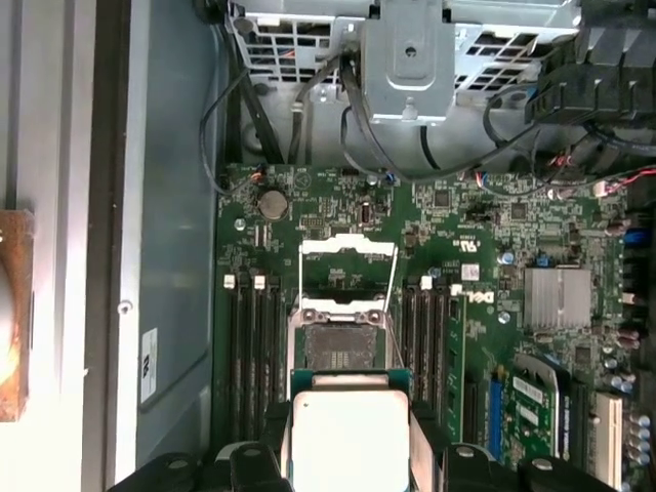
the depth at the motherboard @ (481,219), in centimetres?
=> around 29.3 centimetres
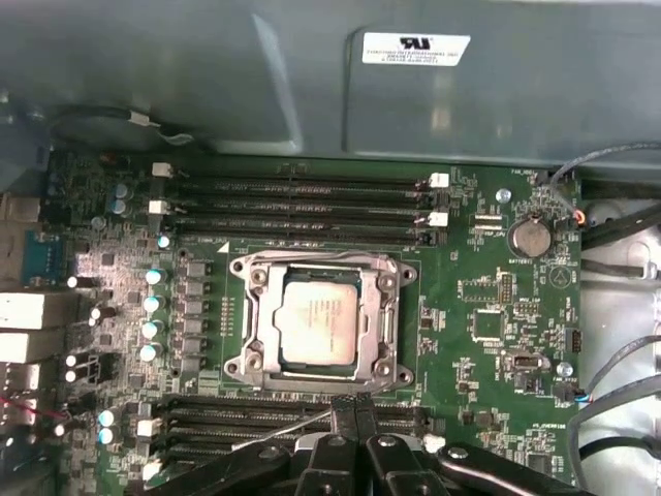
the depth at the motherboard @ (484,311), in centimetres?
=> around 22.5 centimetres
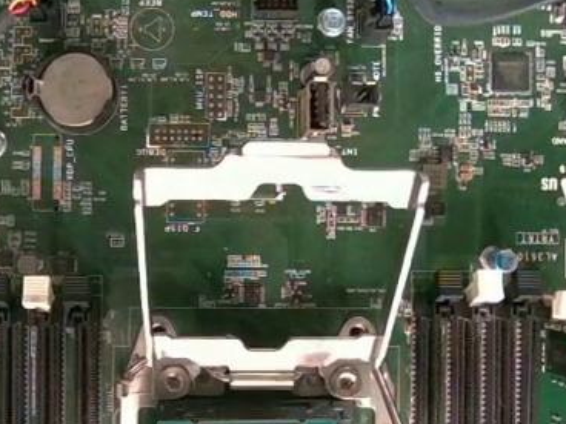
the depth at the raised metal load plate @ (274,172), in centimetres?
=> around 12.5 centimetres
